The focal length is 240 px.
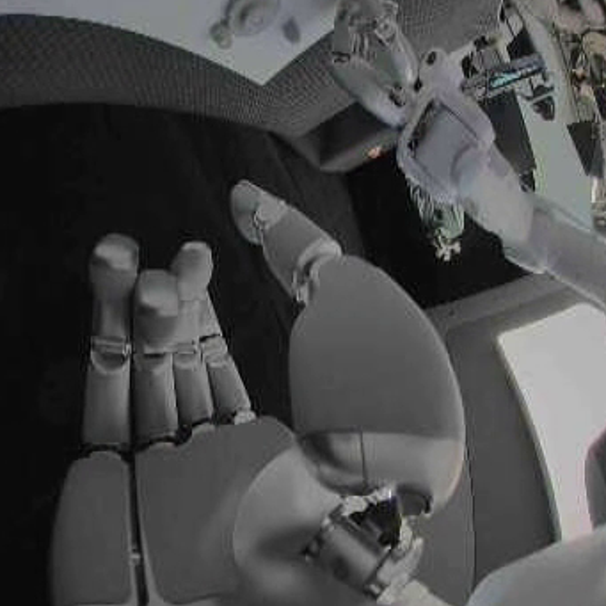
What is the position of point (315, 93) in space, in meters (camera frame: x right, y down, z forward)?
(0.045, -0.391, 0.483)

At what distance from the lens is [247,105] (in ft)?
1.321

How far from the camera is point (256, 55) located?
26.5 cm

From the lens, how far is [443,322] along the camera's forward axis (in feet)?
9.160

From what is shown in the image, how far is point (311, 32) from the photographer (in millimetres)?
266

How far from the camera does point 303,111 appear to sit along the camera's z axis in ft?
1.831

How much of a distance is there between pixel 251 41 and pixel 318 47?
0.458ft

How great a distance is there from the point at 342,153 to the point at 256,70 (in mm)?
1310

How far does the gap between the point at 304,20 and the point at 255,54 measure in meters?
0.080

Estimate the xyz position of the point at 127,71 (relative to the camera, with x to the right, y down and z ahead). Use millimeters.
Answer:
(-182, -203, 163)

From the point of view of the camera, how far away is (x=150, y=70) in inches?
7.22

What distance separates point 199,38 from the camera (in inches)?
7.20

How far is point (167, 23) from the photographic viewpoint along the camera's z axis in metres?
0.141

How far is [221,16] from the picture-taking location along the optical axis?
0.170 meters

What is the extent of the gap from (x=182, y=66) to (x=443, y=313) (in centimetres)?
333.1

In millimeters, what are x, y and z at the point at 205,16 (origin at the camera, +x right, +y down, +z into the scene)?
(-87, -233, 159)
